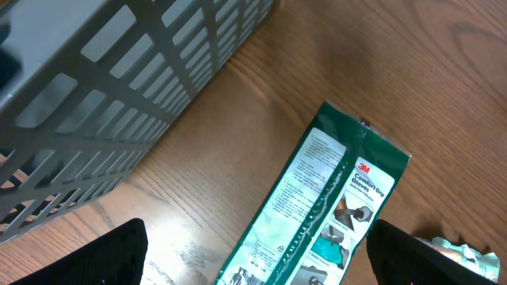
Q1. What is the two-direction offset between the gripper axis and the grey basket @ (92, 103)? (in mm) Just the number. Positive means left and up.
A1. (79, 35)

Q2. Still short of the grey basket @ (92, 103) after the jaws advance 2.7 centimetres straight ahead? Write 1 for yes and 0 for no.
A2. 1

